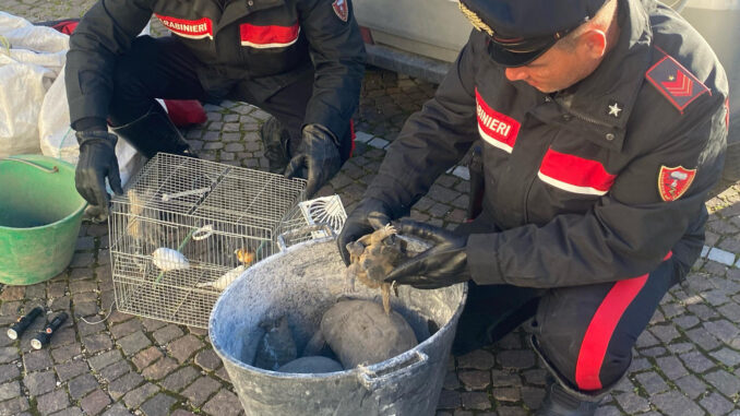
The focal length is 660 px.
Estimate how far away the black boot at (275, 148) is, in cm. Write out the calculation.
Endpoints: (270, 116), (281, 173)
Real span ≈ 39.2 cm
Apparent span = sqrt((281 - 270)^2 + (173 - 116)^2) = 58 px
Depth = focal length * real span / apparent span = 660 * 39.2 / 58 = 446.1 cm
